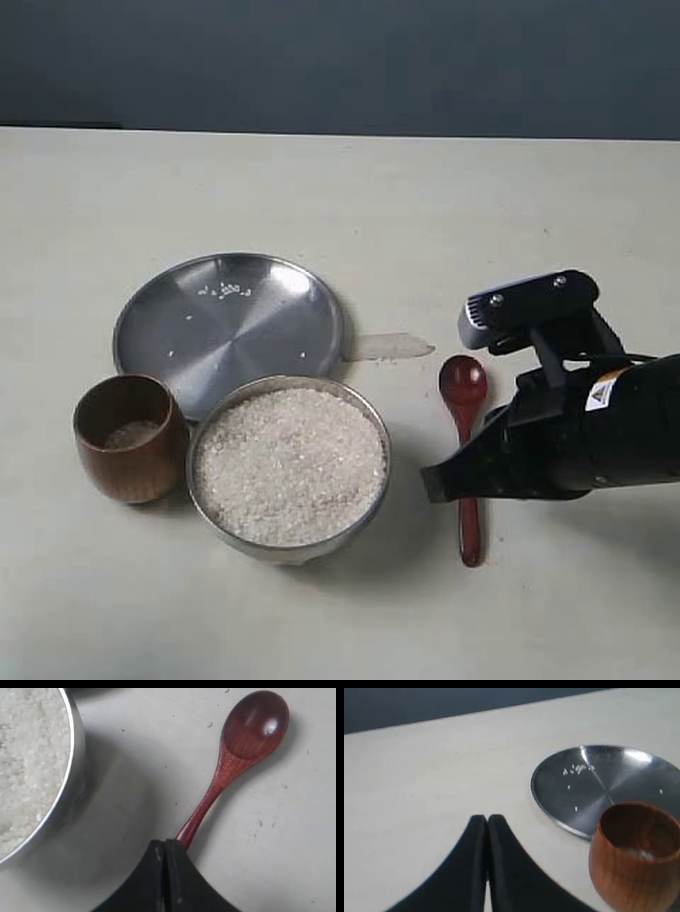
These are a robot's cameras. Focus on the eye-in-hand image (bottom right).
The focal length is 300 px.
What planar move lines the claw up with the brown wooden cup located at x=637, y=866, no forward motion? Reply in plain English.
Move 113 millimetres to the right and 83 millimetres down to align with the brown wooden cup located at x=637, y=866.
Could you work out how far sideways the hand must move to line up with the flat steel plate located at x=607, y=778? Reply in plain English.
Best guess: 175 millimetres to the right.
How far should I advance the hand so its fingertips are level with the brown wooden cup located at x=637, y=866? Reply in plain English.
Looks like 83 millimetres.
